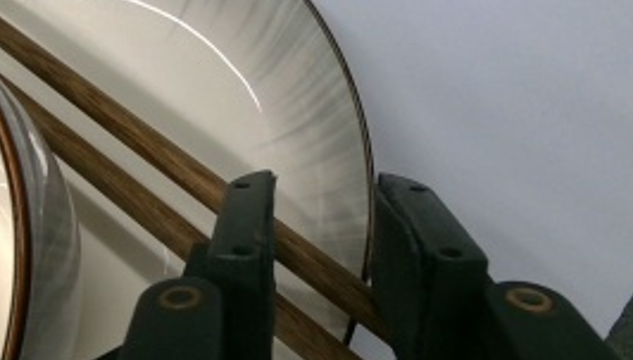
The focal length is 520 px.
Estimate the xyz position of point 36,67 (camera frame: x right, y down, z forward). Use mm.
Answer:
(-68, -27, 122)

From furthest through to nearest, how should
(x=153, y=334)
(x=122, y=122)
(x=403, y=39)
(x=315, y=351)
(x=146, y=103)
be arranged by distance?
(x=403, y=39), (x=146, y=103), (x=122, y=122), (x=315, y=351), (x=153, y=334)

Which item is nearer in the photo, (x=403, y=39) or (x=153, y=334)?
(x=153, y=334)

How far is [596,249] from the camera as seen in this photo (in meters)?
0.15

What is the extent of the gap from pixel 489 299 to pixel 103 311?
0.10 meters

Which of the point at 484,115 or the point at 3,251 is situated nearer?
the point at 3,251

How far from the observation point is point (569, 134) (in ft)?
0.53

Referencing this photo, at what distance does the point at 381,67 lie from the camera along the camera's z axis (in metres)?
0.16

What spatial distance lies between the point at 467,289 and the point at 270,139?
0.08m

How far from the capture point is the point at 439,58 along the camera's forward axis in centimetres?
16.4

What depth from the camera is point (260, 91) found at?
0.14 metres

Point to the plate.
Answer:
(301, 115)

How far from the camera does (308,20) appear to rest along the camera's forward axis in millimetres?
130

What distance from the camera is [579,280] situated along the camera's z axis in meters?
0.15

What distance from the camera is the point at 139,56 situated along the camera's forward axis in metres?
0.15

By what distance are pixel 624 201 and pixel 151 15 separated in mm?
149

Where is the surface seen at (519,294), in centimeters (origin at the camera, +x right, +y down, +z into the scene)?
(2.8, 1.6, 7.3)

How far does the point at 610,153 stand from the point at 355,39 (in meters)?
0.08
